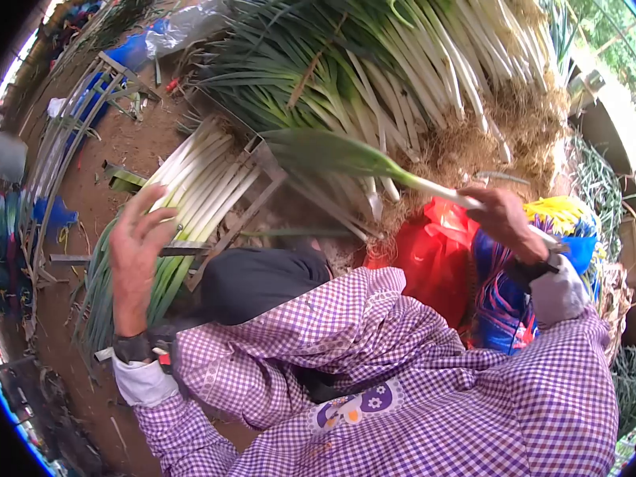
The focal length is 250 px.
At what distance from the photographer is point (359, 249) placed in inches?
30.54

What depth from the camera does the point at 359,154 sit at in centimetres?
49.3

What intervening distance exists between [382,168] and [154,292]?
661mm

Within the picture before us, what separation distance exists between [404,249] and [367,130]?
1.256ft

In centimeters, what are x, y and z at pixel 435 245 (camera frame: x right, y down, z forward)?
(37.8, 2.6, 72.7)

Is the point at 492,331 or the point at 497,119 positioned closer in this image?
the point at 497,119

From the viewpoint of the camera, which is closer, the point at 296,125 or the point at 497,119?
the point at 497,119

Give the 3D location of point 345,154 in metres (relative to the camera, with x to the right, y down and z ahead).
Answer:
(0.061, -0.187, 0.524)

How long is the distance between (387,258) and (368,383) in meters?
0.450

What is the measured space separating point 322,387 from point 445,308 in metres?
0.608

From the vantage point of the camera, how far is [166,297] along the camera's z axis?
0.589 m

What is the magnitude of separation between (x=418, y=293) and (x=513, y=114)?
0.620 metres

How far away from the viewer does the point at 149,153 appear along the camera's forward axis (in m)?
0.881

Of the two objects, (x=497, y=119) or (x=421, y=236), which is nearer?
(x=497, y=119)

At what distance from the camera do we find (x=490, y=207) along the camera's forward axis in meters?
0.287

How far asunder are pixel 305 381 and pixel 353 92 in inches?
26.50

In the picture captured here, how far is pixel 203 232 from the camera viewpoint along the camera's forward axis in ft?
1.948

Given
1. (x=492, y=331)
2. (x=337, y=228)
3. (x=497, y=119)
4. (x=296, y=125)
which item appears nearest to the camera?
(x=497, y=119)

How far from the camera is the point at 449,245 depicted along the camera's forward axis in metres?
0.687

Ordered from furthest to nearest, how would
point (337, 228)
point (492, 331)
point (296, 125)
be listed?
1. point (337, 228)
2. point (296, 125)
3. point (492, 331)

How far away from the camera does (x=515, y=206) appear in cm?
26.7

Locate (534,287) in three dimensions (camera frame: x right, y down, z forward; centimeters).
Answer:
(31.9, 7.8, 25.1)

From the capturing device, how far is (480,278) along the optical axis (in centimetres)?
62.6
